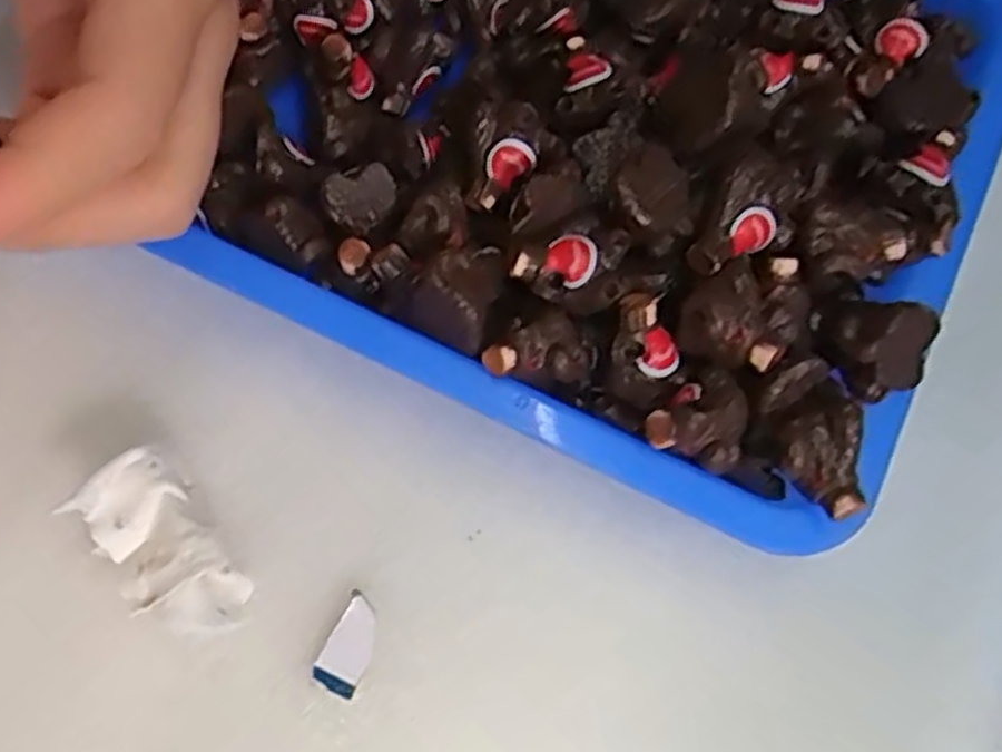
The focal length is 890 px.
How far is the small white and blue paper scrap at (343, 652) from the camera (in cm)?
20.7
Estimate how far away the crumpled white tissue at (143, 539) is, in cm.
20.5
